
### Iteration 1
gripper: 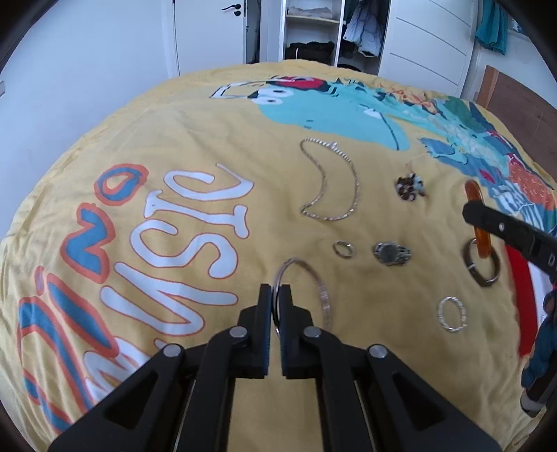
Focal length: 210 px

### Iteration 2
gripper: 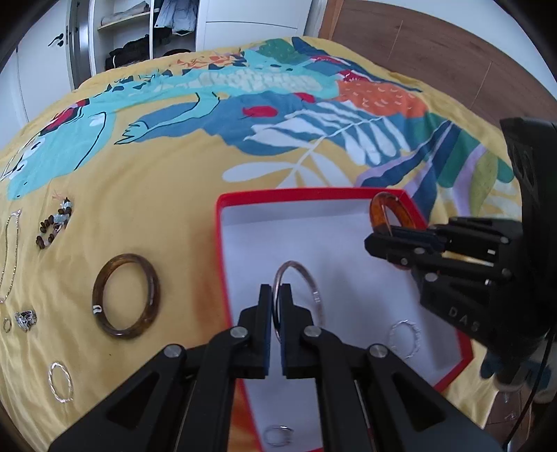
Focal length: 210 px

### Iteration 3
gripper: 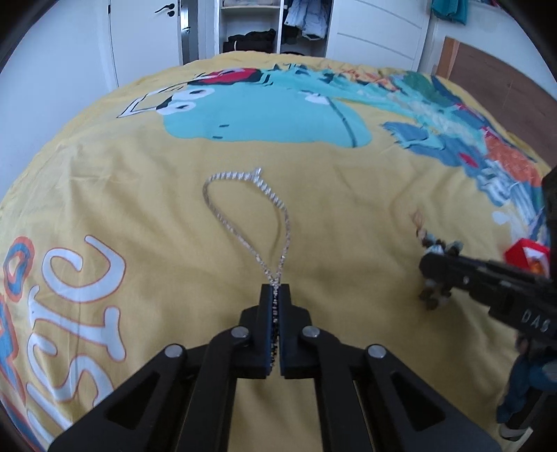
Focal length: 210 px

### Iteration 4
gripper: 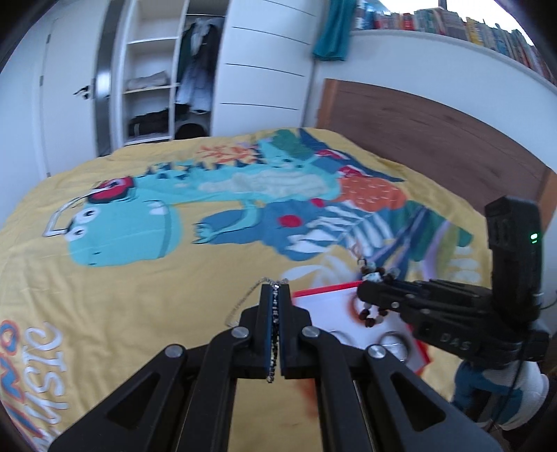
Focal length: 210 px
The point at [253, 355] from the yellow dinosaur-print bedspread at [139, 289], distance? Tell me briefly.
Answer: Looks like 34.6 cm.
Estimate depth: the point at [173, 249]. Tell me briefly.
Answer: Depth: 41.1 cm.
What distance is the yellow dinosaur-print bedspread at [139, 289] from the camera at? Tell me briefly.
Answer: I'd estimate 31.8 cm.
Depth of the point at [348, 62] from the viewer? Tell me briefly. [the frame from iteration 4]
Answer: The depth is 105.0 cm.
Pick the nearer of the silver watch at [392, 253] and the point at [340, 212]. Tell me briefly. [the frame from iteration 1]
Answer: The silver watch at [392, 253], I think.
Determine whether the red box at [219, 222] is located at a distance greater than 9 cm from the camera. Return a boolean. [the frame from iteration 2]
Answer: True
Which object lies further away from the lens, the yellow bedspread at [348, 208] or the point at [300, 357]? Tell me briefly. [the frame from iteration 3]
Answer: The yellow bedspread at [348, 208] sits farther back.
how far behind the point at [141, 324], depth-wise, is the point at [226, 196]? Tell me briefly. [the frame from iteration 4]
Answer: by 32.4 cm
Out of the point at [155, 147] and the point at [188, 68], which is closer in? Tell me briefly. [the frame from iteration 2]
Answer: The point at [155, 147] is the nearer one.
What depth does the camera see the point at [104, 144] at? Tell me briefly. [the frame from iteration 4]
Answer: 123.2 cm, roughly.
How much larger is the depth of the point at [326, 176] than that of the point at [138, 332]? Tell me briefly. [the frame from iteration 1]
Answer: Estimated 13.0 cm.
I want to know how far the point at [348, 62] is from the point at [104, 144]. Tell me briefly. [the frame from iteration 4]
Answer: They're about 199.1 cm apart.
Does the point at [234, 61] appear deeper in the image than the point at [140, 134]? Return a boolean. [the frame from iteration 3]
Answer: True
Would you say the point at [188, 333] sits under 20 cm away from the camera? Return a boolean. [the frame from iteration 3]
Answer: True
